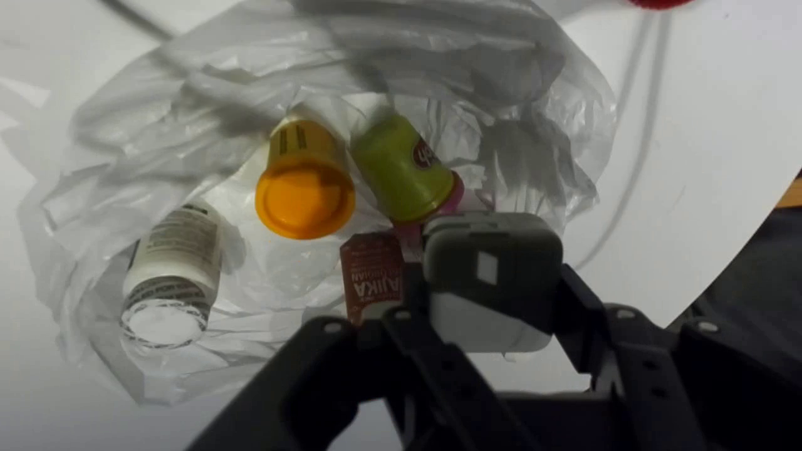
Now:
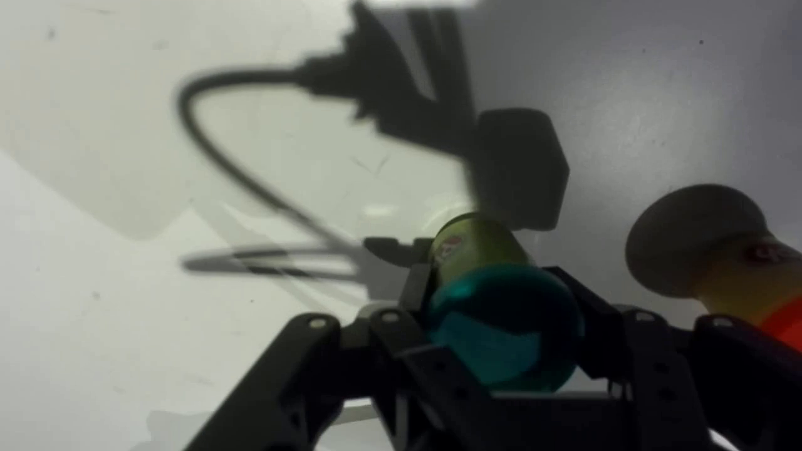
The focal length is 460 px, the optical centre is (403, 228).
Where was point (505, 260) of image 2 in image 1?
moved
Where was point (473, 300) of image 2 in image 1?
moved
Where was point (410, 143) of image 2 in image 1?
out of view
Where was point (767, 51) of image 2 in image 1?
out of view
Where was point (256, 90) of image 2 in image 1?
out of view
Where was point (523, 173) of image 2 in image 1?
out of view
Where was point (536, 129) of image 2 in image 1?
out of view
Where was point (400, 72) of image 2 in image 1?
out of view
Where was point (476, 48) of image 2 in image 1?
out of view
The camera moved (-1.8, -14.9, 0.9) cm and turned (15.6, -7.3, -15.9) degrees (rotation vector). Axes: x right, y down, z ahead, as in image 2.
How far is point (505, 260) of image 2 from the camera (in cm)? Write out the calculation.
Match in image 1: it moved, so can't triangulate
Depth by eye ~ 13.8 cm
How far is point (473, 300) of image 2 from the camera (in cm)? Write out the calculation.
Match in image 1: it moved, so can't triangulate
Depth by eye ~ 13.2 cm
